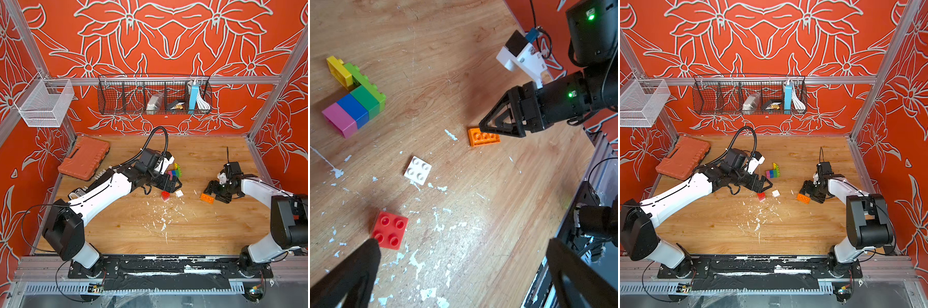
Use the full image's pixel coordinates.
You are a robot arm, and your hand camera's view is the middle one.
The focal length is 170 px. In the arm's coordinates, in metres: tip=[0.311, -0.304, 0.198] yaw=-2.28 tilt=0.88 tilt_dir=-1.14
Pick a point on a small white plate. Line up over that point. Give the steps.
Small white plate: pixel (417, 171)
Where the gripper would land: (406, 222)
Gap right in the picture ≈ 0.008 m
Gap up in the picture ≈ 0.069 m
Picture right, in the arm's axes = (cos(yaw), sin(yaw)) = (cos(-2.28), sin(-2.28)) = (-0.651, -0.759)
Picture up, in the arm's axes = (-sin(yaw), cos(yaw)) = (0.759, -0.651)
Move = gap right × picture right + gap up × picture up = 0.008 × (-0.651, -0.759) + 0.069 × (0.759, -0.651) = (0.047, -0.051) m
New position = tip + move = (0.311, -0.304) + (0.047, -0.051) = (0.358, -0.355) m
Distance to move = √(0.047² + (-0.051)²) = 0.069 m
Lined up already (within 0.02 m)? 0.069 ≥ 0.02, so no
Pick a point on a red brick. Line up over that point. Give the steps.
Red brick: pixel (390, 230)
Where the gripper would land: (406, 222)
Gap right in the picture ≈ -0.027 m
Gap up in the picture ≈ -0.002 m
Picture right, in the arm's axes = (cos(yaw), sin(yaw)) = (cos(-2.28), sin(-2.28)) = (-0.651, -0.759)
Picture up, in the arm's axes = (-sin(yaw), cos(yaw)) = (0.759, -0.651)
Move = gap right × picture right + gap up × picture up = -0.027 × (-0.651, -0.759) + (-0.002) × (0.759, -0.651) = (0.016, 0.022) m
New position = tip + move = (0.311, -0.304) + (0.016, 0.022) = (0.327, -0.282) m
Distance to move = √(0.016² + 0.022²) = 0.027 m
Lined up already (within 0.02 m)? 0.027 ≥ 0.02, so no
